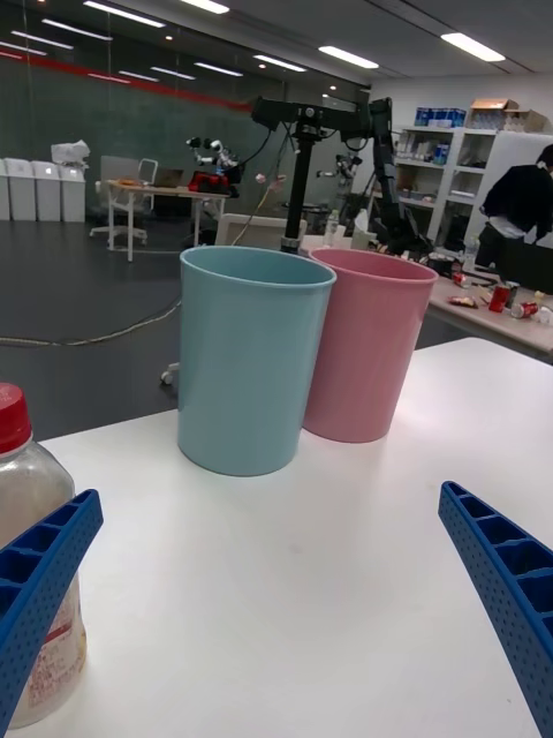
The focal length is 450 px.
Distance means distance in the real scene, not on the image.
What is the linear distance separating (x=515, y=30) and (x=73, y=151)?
5.404 m

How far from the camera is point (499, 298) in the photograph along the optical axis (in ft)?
5.614

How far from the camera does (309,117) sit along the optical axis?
3.026 ft

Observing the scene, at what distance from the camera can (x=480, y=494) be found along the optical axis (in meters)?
0.525

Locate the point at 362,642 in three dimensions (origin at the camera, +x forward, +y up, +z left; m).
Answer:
(0.336, -0.203, -0.066)

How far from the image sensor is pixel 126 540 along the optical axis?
15.82 inches

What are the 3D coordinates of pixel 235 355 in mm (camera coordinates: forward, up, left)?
(437, 15, 37)

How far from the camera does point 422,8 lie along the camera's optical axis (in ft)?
15.744

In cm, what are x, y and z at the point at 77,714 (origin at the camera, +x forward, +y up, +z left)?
(27.3, -20.9, 12.0)

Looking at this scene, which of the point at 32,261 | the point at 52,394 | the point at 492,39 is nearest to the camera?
the point at 52,394

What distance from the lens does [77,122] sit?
5865 mm

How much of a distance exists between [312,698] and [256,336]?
284 mm

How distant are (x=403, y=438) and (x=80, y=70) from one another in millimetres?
6958

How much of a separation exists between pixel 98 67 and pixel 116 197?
233.6 cm

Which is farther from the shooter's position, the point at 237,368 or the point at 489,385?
the point at 489,385

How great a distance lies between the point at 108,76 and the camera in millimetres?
5926

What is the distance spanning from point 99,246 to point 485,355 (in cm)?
515.6

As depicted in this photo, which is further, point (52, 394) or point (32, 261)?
point (32, 261)

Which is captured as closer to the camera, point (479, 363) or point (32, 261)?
point (479, 363)

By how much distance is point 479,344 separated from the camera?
1040mm

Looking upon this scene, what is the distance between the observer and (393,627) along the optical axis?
350 mm

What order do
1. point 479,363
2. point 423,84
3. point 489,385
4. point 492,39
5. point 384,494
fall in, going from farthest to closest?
point 423,84, point 492,39, point 479,363, point 489,385, point 384,494

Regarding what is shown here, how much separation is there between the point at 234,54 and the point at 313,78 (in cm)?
137.0
